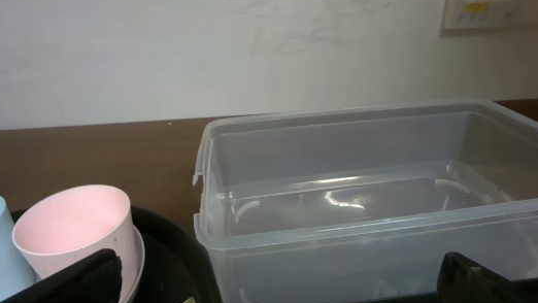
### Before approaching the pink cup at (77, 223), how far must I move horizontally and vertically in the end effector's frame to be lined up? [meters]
Left by 0.161 meters, down by 0.097 meters

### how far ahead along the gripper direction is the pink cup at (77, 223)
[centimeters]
Around 14.4 centimeters

